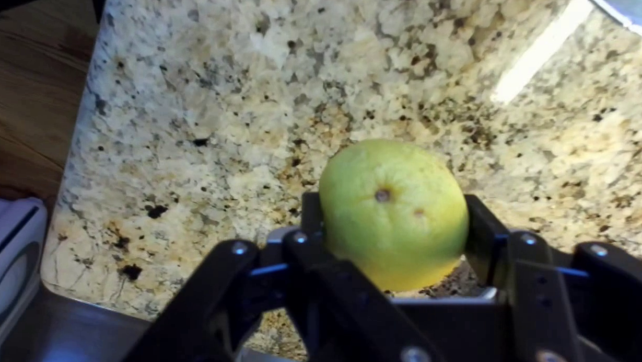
[INFO] 3D dist the spot at <212, 210> to the spot at <126, 69>: 12.1 centimetres
[INFO] further back: the spot at <177, 101> or the spot at <487, 233>: the spot at <177, 101>
[INFO] the spot at <288, 97> distance from lens: 26.0 centimetres
[INFO] the spot at <126, 69> vs the spot at <547, 280> depth delta: 14.9 centimetres
[INFO] range the spot at <177, 101> to the spot at <260, 340>: 27.6 centimetres
[INFO] the spot at <260, 340> depth value: 41.4 centimetres
[INFO] distance camera to the spot at <212, 210>: 31.1 centimetres
[INFO] straight-line distance the spot at <487, 233> to the spot at <288, 97>: 16.6 centimetres
